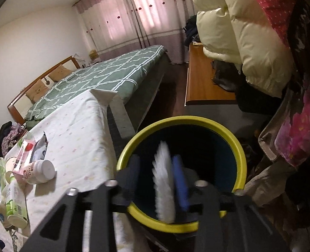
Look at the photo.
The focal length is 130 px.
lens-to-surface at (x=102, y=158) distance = 20.4 cm
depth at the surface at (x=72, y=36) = 217.2 cm
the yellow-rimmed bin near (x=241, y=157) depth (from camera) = 17.9 cm
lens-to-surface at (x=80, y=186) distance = 16.4 cm
